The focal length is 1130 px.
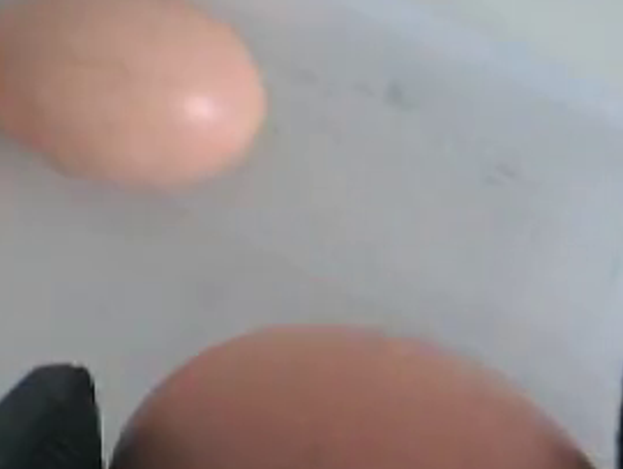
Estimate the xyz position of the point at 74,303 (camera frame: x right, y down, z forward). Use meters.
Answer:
(-0.052, 0.015, 0.255)

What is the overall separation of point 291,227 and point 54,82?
0.069 meters

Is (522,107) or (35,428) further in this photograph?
(522,107)

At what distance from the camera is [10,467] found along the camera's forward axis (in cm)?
9.7

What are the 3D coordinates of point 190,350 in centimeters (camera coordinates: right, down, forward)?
(-2.6, 2.5, 25.4)

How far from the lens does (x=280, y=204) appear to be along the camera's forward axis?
25.8 centimetres

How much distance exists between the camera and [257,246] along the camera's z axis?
0.841ft

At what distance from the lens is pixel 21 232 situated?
0.843 ft

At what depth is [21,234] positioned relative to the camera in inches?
10.11

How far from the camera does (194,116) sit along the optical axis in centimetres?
21.7

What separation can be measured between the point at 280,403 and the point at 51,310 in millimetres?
158

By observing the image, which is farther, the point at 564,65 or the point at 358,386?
the point at 564,65

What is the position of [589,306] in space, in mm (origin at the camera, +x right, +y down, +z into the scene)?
(62, 16, 255)

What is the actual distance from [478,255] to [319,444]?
0.523ft

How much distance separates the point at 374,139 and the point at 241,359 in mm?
151

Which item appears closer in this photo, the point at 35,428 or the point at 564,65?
the point at 35,428

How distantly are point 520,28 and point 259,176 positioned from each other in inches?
2.78

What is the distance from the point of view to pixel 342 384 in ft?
0.349

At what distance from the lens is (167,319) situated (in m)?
0.254

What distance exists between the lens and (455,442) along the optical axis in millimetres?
103

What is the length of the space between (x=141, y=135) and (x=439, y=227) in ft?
0.252
